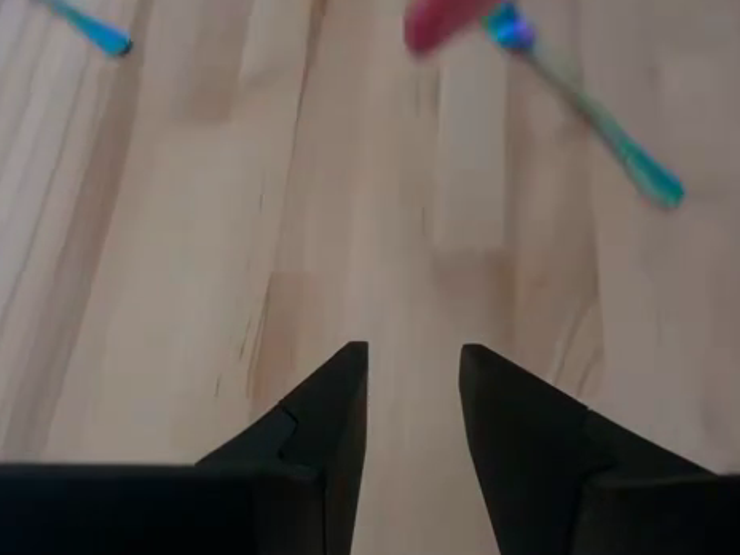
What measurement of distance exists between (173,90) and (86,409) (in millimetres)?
217

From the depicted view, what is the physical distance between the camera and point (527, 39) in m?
0.34

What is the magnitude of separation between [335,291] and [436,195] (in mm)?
84

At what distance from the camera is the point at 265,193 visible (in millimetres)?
324

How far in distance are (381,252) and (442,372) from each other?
0.08 metres

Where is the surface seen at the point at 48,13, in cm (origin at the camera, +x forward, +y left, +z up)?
(40.0, 24.8, 20.4)

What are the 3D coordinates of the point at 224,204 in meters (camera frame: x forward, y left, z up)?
(0.324, 0.091, 0.045)

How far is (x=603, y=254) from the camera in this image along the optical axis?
0.29 metres

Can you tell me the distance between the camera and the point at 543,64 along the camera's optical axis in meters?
0.34

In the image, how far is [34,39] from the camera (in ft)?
1.28

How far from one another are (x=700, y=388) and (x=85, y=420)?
32.9 centimetres

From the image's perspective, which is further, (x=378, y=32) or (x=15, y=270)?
(x=378, y=32)

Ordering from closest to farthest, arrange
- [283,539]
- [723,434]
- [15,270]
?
[283,539], [723,434], [15,270]

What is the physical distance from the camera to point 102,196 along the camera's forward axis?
33.6 cm

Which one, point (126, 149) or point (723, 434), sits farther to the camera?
point (126, 149)

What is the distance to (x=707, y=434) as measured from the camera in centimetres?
25.1

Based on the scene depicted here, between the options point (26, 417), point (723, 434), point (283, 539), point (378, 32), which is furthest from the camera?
point (378, 32)

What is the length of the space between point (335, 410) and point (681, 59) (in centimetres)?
36.3

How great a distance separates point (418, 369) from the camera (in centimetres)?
27.7

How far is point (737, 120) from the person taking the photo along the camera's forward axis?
0.31 metres

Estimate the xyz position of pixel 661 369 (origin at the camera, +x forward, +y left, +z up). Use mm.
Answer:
(263, -151, -47)

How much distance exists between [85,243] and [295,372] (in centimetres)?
16.2

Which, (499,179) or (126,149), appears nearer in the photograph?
(499,179)
